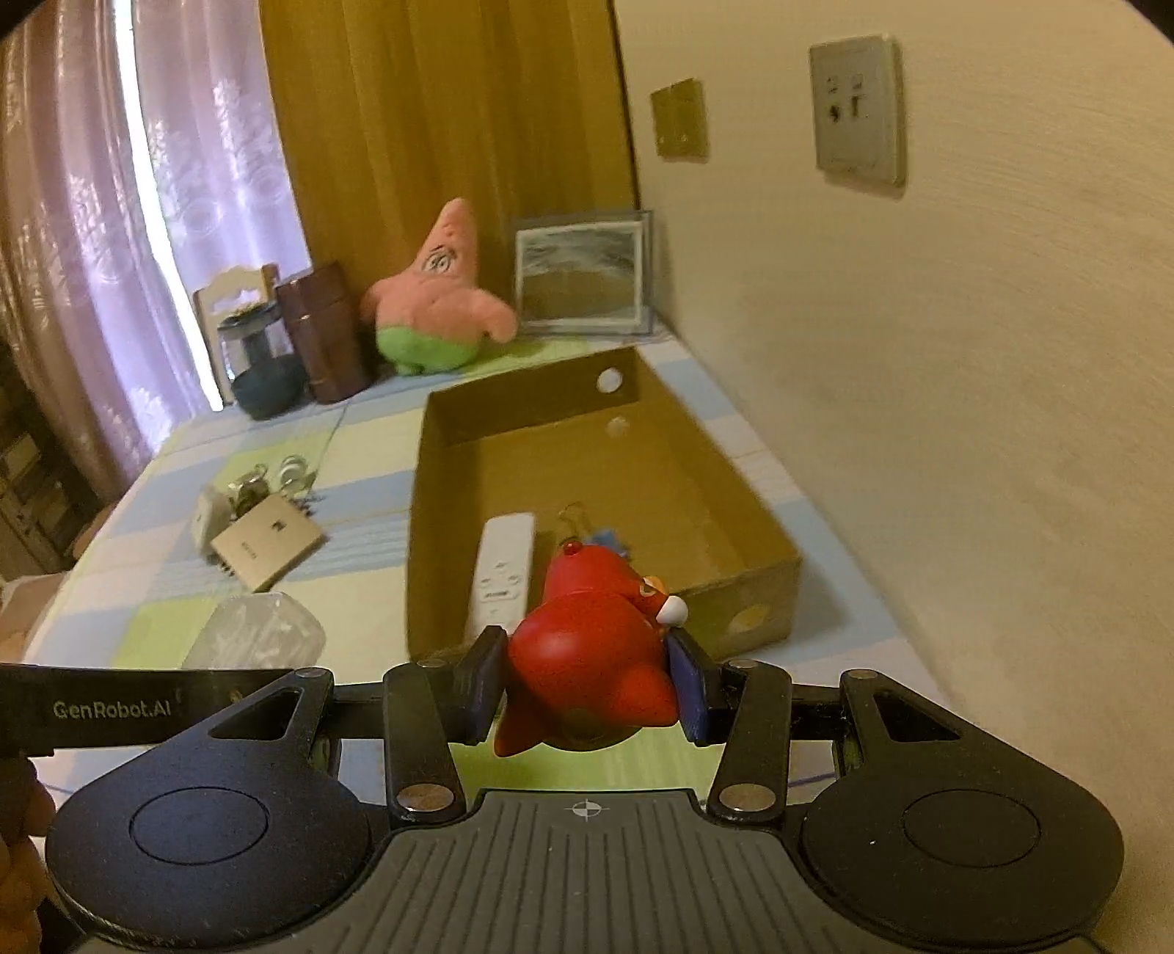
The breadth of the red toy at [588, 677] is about 4 cm.
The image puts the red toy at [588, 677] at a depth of 12 cm.
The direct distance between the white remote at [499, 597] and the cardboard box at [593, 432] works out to 23 cm.
